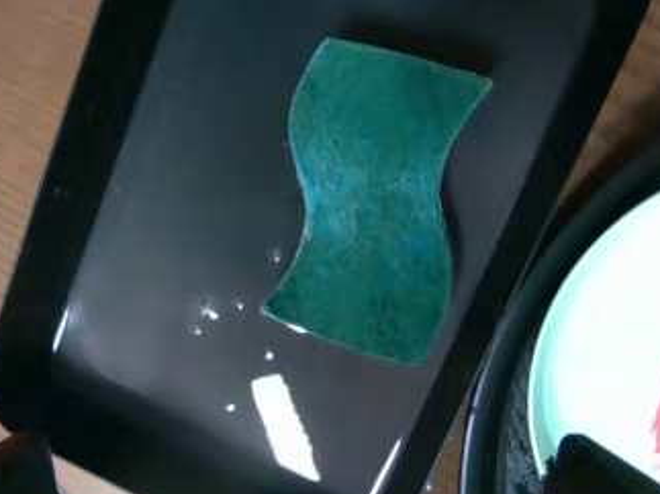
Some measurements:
Operator: Measure the sideways offset of the green sponge at <381, 201> from the jaws.
Robot: right: 0.031 m
Operator: How far do the arm's fingertips sit from the wet black rectangular tray at <154, 233>?
Robot: 0.220 m
Operator: Distance from the jaw tips to the green sponge at <381, 201> along the approach axis?
Robot: 0.163 m
